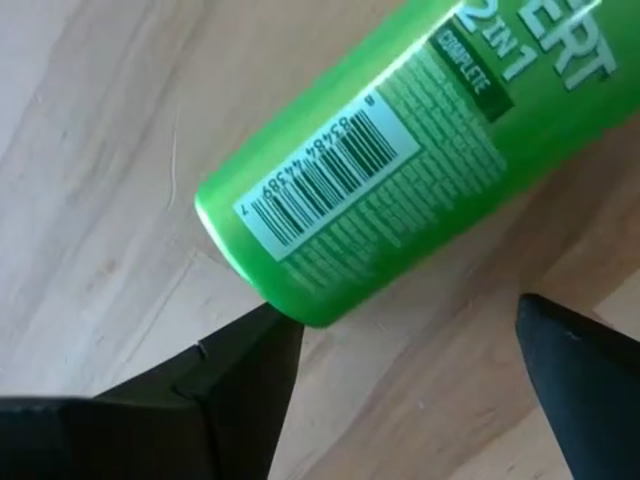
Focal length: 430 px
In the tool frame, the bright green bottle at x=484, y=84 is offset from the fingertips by 0.2 in to the right, 2.2 in up and 1.2 in back.
